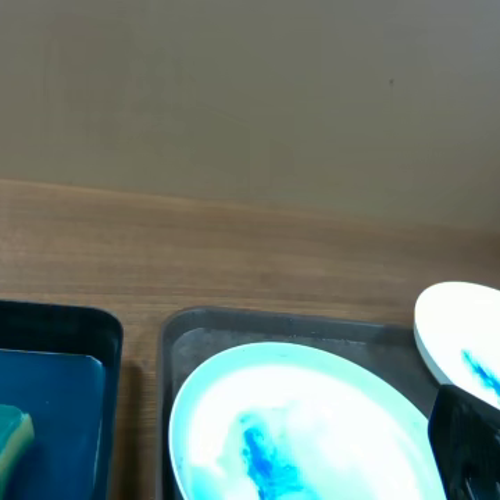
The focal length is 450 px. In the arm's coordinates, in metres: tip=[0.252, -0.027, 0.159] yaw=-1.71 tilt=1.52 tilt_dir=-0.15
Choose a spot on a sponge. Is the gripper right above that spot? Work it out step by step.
Sponge: pixel (10, 431)
Where the gripper would land: below the picture
Offset right in the picture ~ -0.078 m
Offset up in the picture ~ 0.092 m
Picture right, in the arm's axes = (cos(yaw), sin(yaw)) = (cos(-1.71), sin(-1.71)) = (-0.139, -0.990)
Picture up, in the arm's axes = (-sin(yaw), cos(yaw)) = (0.990, -0.139)
Move = offset right * picture right + offset up * picture up = -0.078 * (-0.139, -0.990) + 0.092 * (0.990, -0.139) = (0.102, 0.064) m
Goal = tip + move = (0.252, -0.027) + (0.102, 0.064) = (0.354, 0.037) m
Length of the move = sqrt(0.102**2 + 0.064**2) = 0.120 m
Lined up (within 0.02 m)? 0.120 >= 0.02, so no
